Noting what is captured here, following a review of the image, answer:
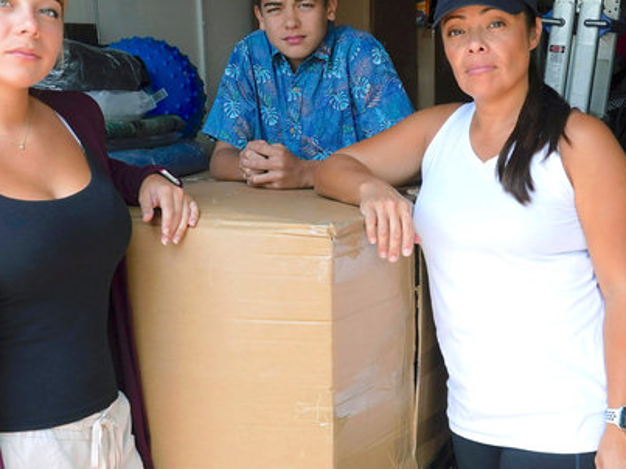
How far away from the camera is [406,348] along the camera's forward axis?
5.84ft

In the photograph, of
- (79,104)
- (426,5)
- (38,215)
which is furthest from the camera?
(426,5)

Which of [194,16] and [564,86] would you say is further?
[194,16]

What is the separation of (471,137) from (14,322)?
31.0 inches

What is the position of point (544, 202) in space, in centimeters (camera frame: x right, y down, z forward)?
(36, -5, 152)

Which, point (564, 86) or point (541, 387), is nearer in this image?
point (541, 387)

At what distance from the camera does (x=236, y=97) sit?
2309 millimetres

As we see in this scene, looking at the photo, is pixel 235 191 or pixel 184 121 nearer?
pixel 235 191

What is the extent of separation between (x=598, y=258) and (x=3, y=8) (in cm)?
94

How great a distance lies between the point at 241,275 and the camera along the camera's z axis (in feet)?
5.22

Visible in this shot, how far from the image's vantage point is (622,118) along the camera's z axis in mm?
4142

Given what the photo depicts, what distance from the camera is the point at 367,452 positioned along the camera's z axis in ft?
5.59

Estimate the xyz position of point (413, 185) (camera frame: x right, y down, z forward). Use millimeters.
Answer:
(208, -100, 2025)

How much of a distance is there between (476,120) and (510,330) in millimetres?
373

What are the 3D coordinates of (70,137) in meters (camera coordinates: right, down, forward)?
(-0.38, -0.15, 1.59)

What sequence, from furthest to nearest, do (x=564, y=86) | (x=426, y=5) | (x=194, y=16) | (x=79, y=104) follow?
1. (x=426, y=5)
2. (x=194, y=16)
3. (x=564, y=86)
4. (x=79, y=104)

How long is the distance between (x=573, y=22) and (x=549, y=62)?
10cm

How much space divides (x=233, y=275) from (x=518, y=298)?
46 cm

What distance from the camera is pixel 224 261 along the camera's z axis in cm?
160

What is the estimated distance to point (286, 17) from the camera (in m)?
2.19

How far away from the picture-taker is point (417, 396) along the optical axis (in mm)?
1827

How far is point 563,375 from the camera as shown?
1556 millimetres

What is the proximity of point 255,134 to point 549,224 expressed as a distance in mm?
978
